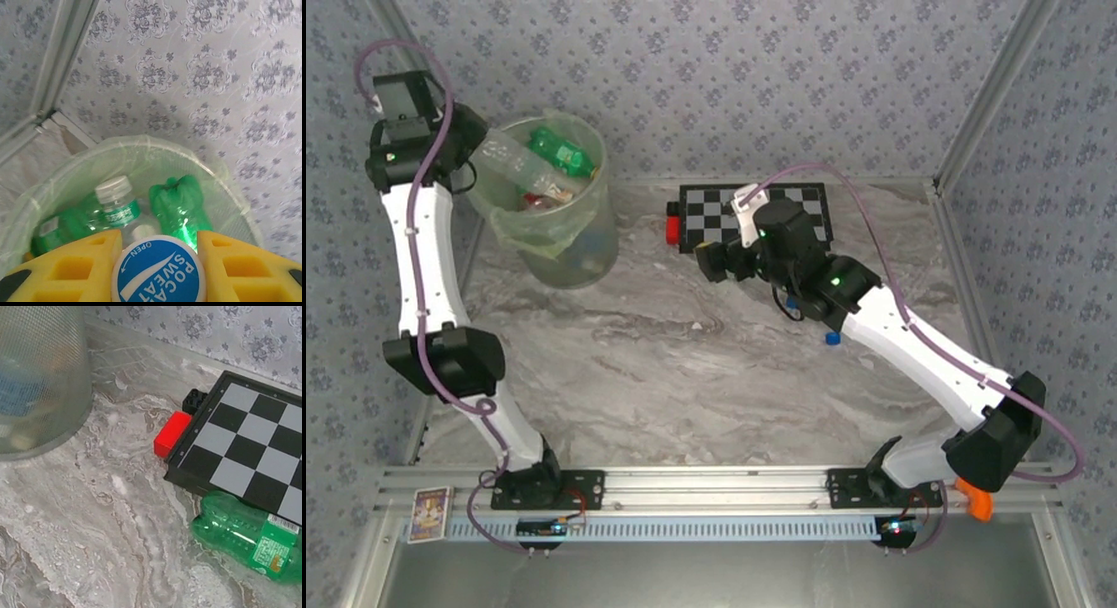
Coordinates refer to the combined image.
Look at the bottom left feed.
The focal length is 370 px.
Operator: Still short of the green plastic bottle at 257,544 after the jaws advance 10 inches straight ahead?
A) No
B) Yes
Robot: A
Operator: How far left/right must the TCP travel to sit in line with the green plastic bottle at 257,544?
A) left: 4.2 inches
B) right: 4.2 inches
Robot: B
